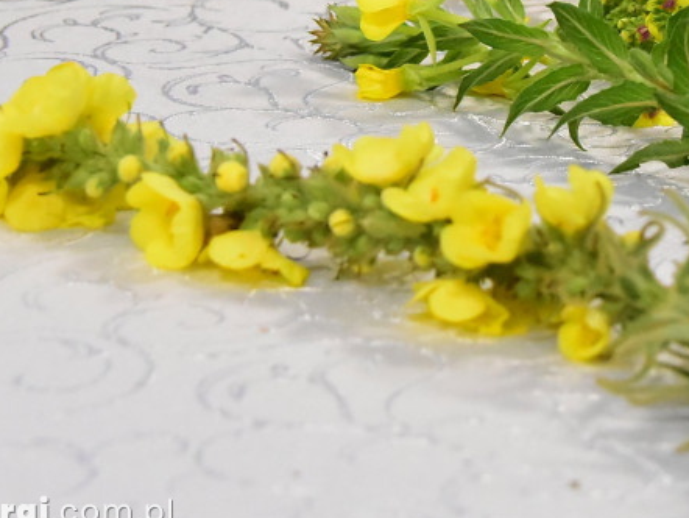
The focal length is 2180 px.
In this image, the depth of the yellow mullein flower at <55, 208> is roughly 68.6 centimeters.
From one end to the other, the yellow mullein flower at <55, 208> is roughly 3.6 centimeters.
